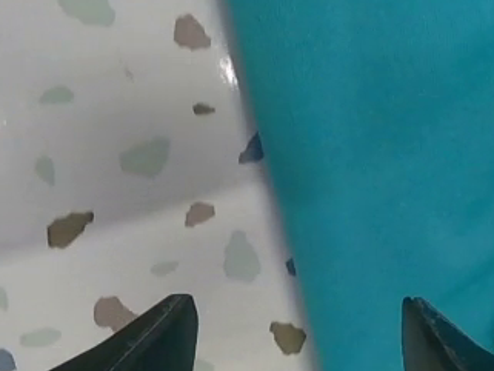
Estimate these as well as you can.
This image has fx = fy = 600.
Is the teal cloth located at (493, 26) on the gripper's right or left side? right
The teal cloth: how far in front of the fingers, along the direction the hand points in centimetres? 9.3 cm
